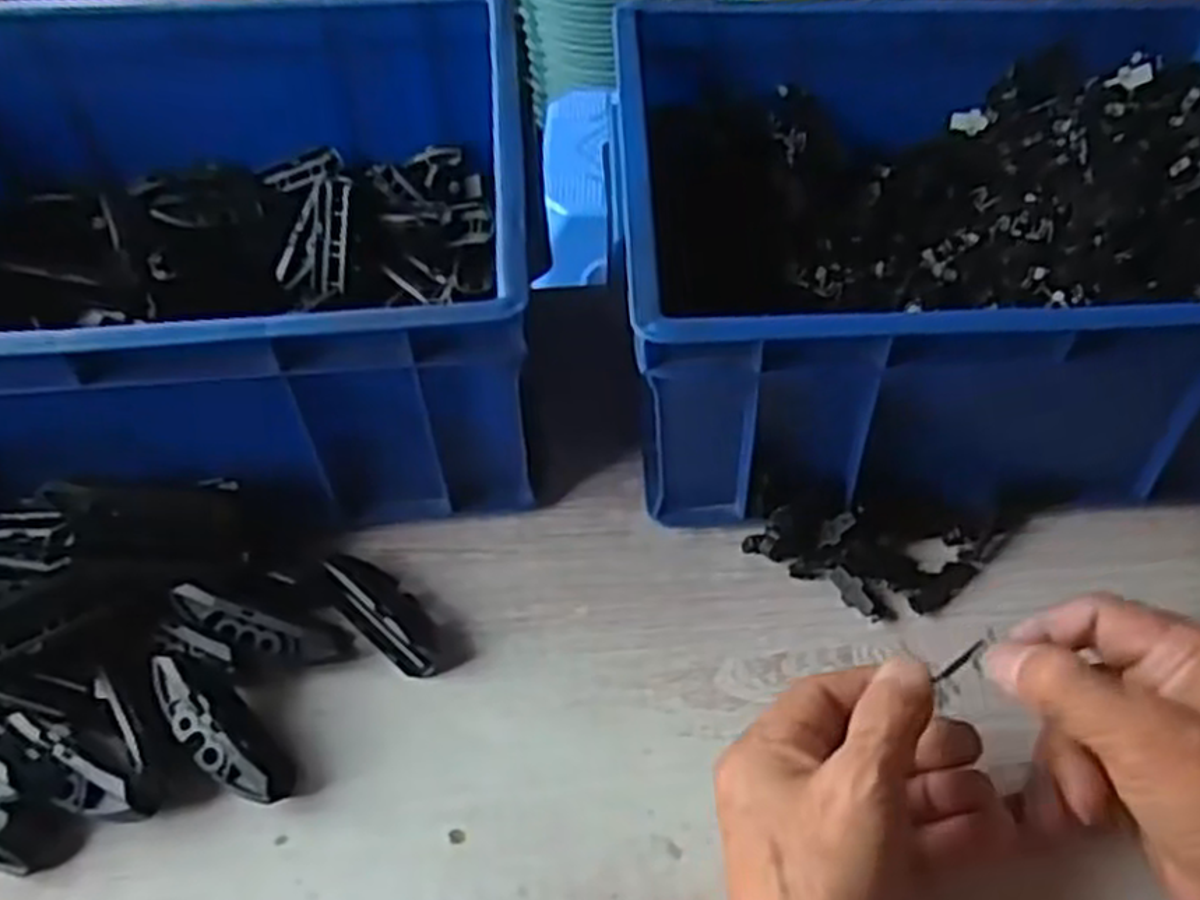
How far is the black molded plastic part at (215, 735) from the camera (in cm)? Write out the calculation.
Edge pixels: (157, 652), (278, 802)
True span ≈ 7.4 cm
Apparent span = √((278 − 157)² + (802 − 652)²) = 193 px
Focal length ≈ 1030 px
Depth = focal length × true span ÷ apparent span = 1030 × 7.4 ÷ 193 = 39.5 cm
